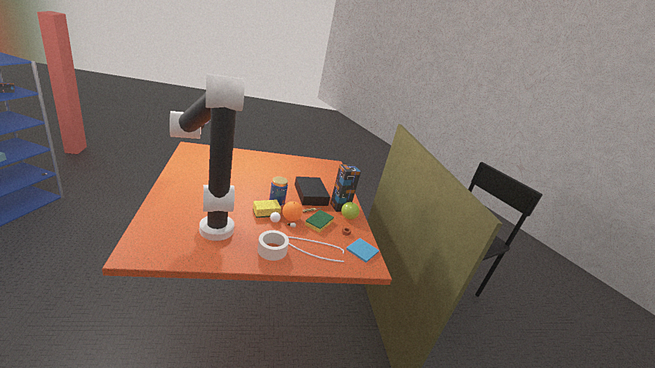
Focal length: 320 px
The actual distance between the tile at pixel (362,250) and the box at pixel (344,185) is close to 29cm.
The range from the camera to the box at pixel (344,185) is 137cm.
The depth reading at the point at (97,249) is 194cm.
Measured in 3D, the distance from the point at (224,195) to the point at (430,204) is 90cm.
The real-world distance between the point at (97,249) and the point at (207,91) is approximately 166cm.
